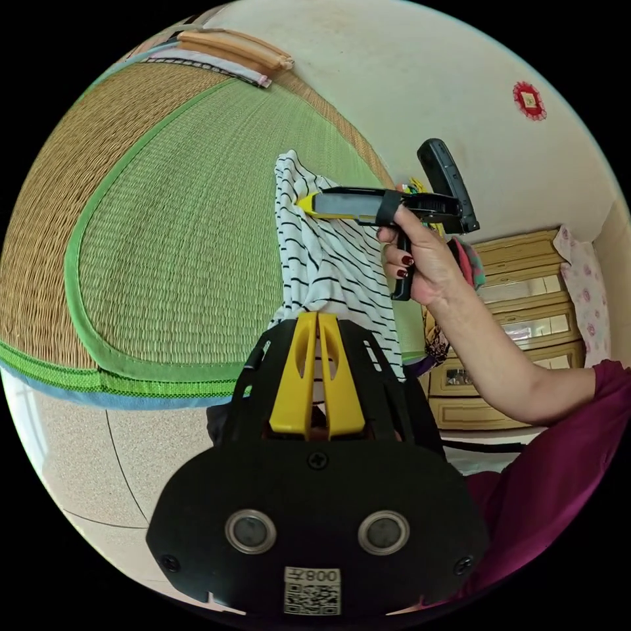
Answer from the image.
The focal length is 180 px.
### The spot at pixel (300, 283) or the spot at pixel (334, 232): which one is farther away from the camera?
The spot at pixel (334, 232) is further.

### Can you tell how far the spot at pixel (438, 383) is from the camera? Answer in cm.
Estimated at 140.4cm.

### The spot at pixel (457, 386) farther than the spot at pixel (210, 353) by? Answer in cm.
Just about 116.2cm.

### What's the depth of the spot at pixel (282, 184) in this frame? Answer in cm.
I'd estimate 19.1cm.

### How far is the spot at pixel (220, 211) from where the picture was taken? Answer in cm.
Close to 14.2cm.

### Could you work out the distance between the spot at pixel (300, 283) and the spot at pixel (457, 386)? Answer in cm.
I get 176.7cm.

